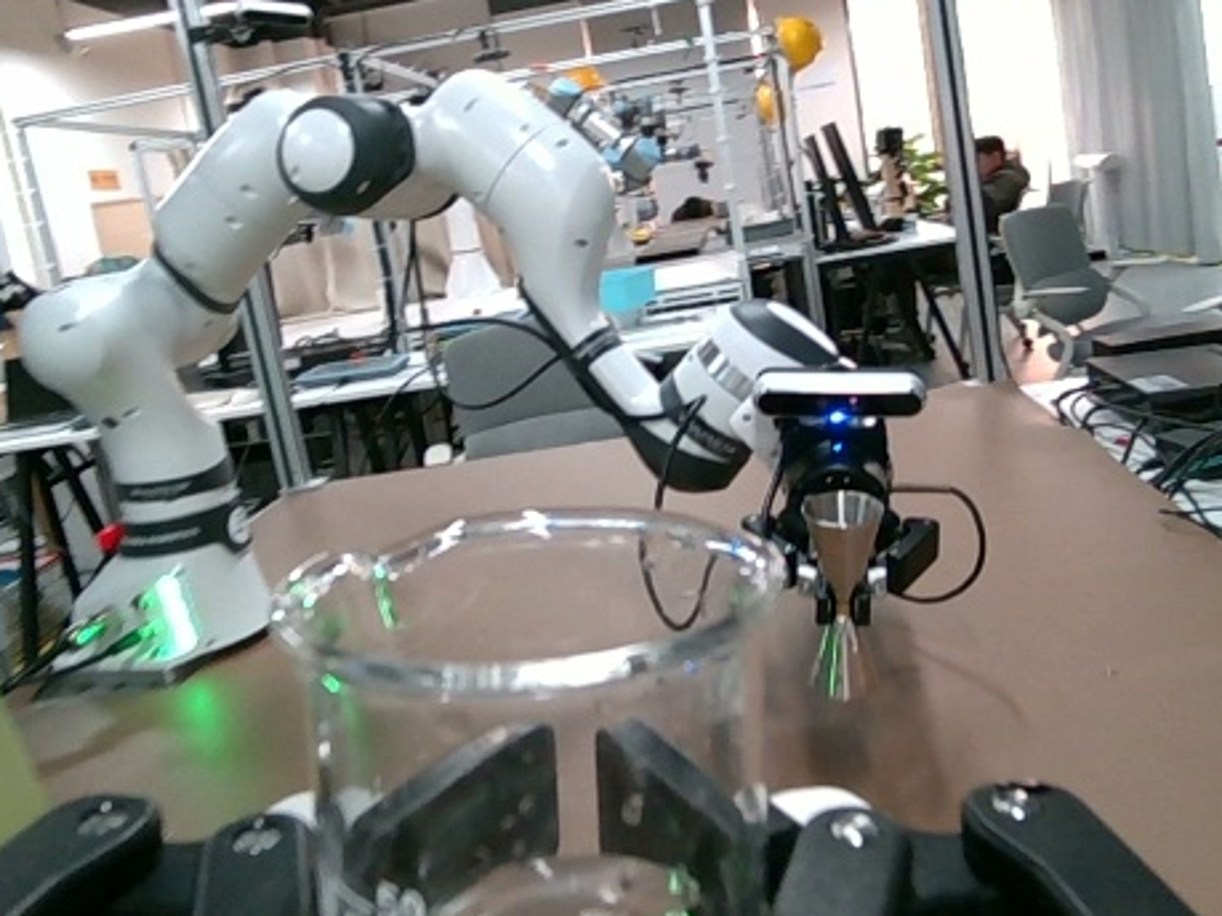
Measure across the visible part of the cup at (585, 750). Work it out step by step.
True span ≈ 4.5 cm
Opposite edges: (315, 750), (760, 750)
Span in the image = 760 − 315 = 445 px
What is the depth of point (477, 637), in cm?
13.0
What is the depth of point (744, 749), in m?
0.106
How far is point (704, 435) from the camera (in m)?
0.847
